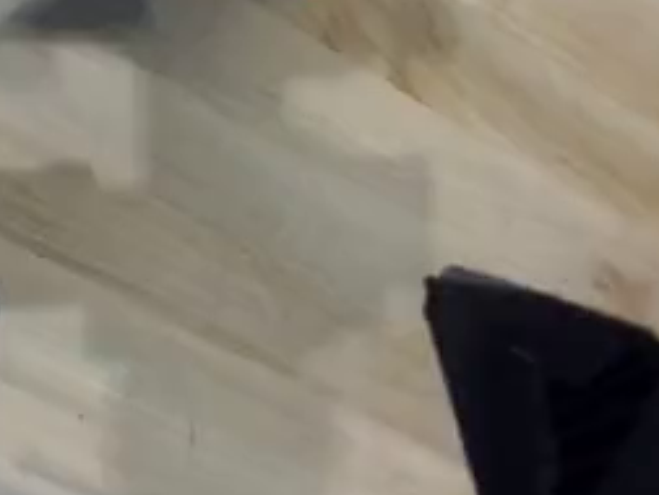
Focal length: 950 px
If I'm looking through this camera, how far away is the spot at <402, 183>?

427 mm.

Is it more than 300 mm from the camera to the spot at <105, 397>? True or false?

True.

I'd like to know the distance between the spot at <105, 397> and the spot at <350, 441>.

115 mm.

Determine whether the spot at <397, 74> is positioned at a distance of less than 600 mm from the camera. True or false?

True.

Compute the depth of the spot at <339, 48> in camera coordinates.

406 mm.

